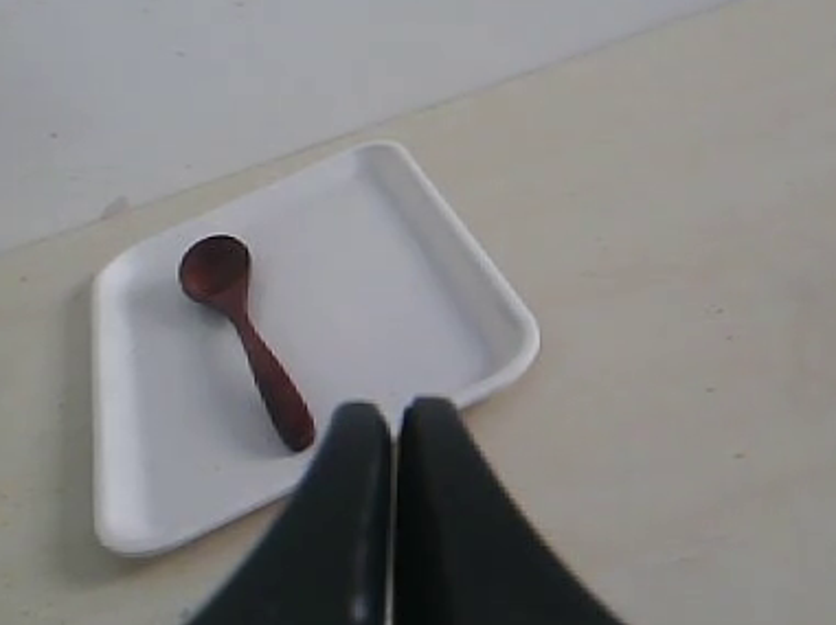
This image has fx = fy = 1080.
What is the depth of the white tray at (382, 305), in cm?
50.0
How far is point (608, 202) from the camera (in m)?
0.53
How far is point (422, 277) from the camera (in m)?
0.53
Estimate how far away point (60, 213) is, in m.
0.71
